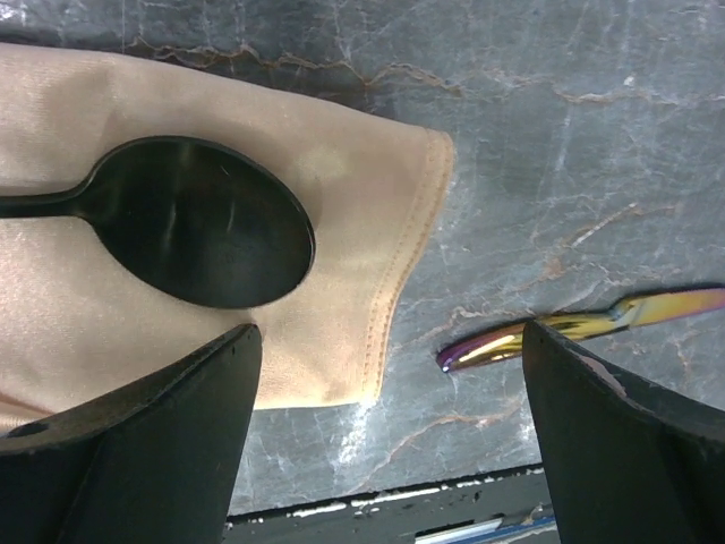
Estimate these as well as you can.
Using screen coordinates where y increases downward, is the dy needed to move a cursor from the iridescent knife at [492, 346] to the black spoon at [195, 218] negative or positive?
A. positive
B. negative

B

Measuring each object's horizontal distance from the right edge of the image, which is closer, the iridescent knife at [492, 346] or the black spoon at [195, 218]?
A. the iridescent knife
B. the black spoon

A

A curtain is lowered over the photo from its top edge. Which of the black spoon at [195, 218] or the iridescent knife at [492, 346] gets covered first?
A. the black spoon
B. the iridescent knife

A

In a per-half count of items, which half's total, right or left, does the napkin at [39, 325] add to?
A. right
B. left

B

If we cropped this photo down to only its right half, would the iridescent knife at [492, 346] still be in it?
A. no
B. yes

B

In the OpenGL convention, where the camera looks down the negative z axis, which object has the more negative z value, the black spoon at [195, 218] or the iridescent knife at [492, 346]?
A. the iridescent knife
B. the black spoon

A

